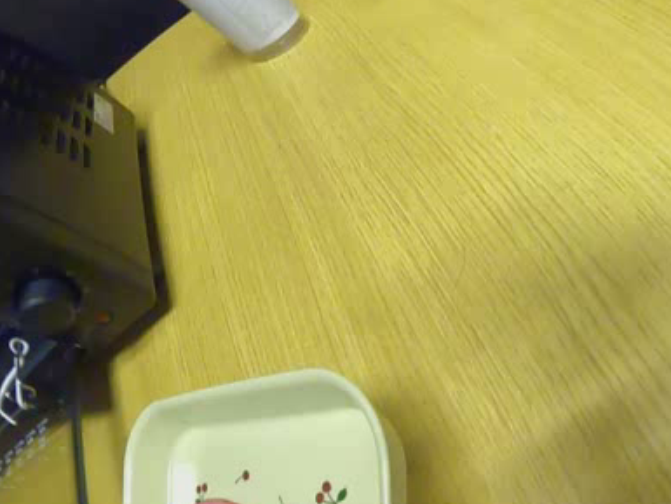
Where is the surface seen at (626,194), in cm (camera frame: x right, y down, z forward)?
(12.7, -3.5, 23.2)

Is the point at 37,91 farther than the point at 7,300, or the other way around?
the point at 37,91

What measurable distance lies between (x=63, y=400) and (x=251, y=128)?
0.245 m

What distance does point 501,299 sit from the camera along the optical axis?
23.9cm

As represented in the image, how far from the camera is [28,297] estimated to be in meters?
0.277

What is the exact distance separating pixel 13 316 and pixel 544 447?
0.937 ft

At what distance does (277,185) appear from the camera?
353 millimetres

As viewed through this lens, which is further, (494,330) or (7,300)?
(7,300)

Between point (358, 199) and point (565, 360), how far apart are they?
152 mm

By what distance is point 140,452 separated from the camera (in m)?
0.204

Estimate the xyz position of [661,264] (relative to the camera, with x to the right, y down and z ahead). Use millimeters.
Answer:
(132, 0, 208)

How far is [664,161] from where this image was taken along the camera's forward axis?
230 millimetres

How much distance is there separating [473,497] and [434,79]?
0.874 ft

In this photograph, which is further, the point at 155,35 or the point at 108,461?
the point at 155,35

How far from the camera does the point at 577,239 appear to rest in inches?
9.21

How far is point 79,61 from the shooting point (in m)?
0.707

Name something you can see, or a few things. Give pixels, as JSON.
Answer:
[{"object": "plate", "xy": [269, 438]}]

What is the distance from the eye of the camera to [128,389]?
13.53 inches
